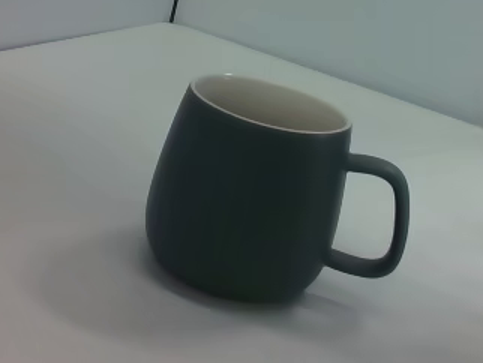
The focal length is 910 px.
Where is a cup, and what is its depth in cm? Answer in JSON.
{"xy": [255, 161], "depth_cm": 41.3}
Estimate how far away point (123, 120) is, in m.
0.635
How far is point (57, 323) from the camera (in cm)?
37.3
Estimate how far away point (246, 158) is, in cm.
41.3
